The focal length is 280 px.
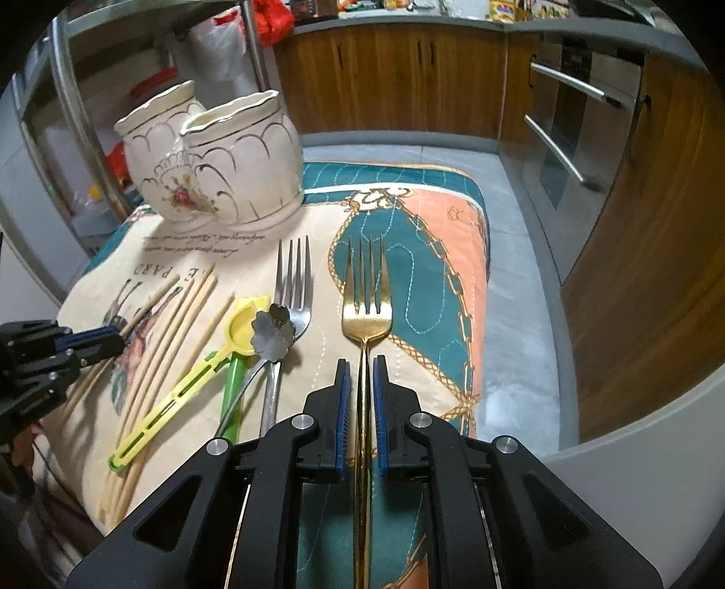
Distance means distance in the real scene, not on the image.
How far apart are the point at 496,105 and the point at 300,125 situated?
1.115 meters

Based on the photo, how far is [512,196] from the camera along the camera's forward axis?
3.394 feet

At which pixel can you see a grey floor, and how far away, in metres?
(512, 254), 0.839 metres

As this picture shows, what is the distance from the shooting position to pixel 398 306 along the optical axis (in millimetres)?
149

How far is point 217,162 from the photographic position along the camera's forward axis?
14.9cm

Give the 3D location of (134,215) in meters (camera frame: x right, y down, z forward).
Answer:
(-0.312, -0.115, 0.274)

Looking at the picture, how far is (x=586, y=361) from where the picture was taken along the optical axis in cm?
44.4

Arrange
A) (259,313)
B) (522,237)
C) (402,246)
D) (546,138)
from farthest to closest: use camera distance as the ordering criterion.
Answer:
(522,237), (546,138), (402,246), (259,313)

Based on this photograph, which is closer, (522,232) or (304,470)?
(304,470)

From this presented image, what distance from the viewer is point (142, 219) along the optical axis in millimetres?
260

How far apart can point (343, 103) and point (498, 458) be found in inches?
64.27

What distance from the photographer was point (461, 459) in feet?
0.204

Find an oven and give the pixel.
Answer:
[583, 136]

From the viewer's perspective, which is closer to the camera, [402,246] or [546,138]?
[402,246]

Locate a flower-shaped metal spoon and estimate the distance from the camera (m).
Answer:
[271,335], 0.131 m

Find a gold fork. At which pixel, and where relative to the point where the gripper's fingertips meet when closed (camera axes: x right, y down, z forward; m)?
(366, 294), offset (0.001, -0.039, 0.026)

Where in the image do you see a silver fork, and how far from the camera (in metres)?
[294, 280], 0.170 metres

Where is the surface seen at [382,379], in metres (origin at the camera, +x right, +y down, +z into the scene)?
(0.007, 0.031, 0.105)

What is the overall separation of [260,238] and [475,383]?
177 millimetres

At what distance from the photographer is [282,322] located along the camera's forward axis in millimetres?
132

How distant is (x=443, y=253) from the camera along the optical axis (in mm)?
168

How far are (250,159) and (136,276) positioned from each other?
6.31 inches
